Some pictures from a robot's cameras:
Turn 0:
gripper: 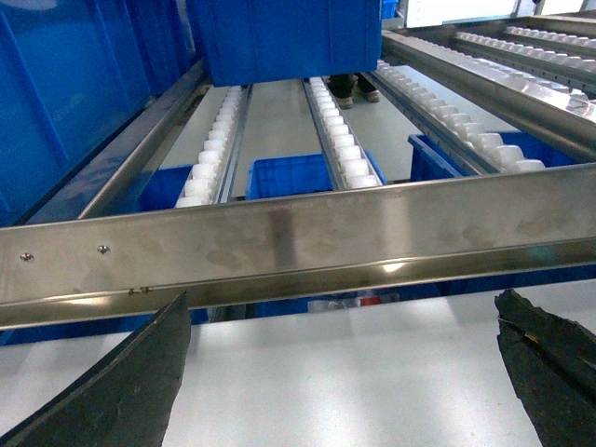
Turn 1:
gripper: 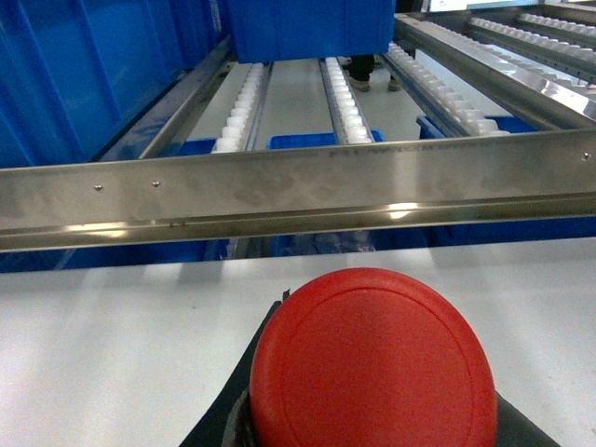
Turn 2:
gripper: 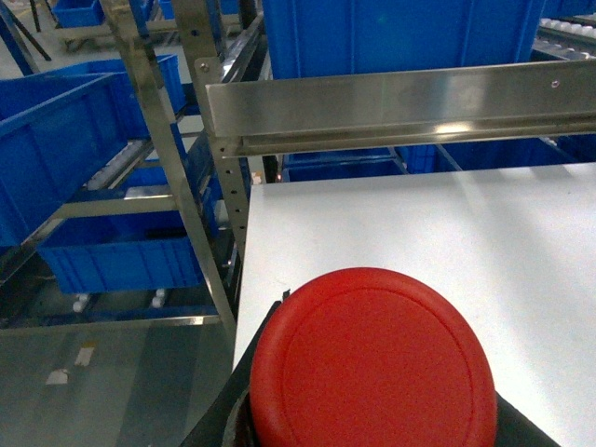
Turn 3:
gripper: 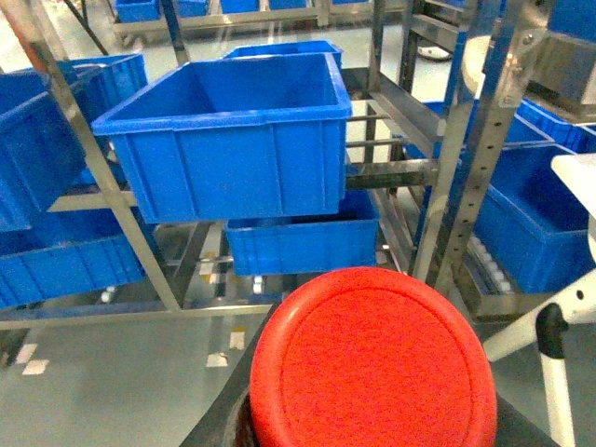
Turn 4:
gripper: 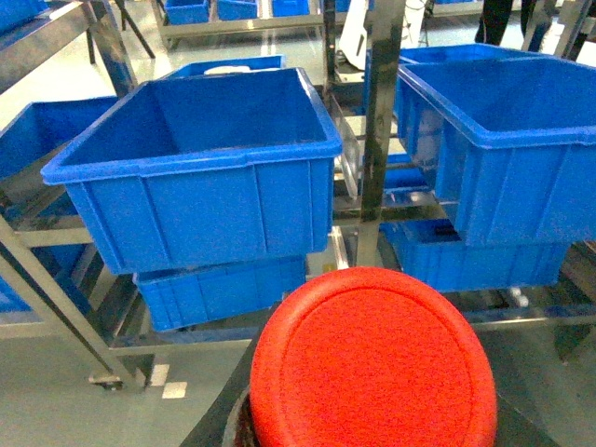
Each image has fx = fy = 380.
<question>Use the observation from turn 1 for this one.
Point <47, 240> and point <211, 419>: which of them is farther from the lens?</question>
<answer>Probably point <47, 240>.</answer>
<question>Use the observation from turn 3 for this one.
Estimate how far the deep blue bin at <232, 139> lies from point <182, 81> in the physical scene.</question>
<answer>Estimated: 41.2 centimetres.</answer>
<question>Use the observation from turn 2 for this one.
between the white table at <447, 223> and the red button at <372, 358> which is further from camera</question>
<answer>The white table lies farther out.</answer>
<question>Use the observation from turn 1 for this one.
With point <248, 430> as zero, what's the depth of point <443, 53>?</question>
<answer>67.4 centimetres behind.</answer>
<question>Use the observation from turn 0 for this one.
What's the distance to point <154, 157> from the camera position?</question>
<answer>Roughly 43.0 centimetres from the viewpoint.</answer>
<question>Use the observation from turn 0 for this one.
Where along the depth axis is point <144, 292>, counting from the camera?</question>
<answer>29.5 centimetres.</answer>
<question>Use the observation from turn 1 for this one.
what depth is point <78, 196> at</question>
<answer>About 36.4 centimetres.</answer>
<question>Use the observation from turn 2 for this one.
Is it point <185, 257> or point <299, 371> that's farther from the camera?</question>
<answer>Point <185, 257> is more distant.</answer>
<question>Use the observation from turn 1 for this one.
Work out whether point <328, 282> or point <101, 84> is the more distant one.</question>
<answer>Point <101, 84>.</answer>
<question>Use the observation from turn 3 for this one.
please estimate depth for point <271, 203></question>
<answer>Around 57.7 centimetres.</answer>
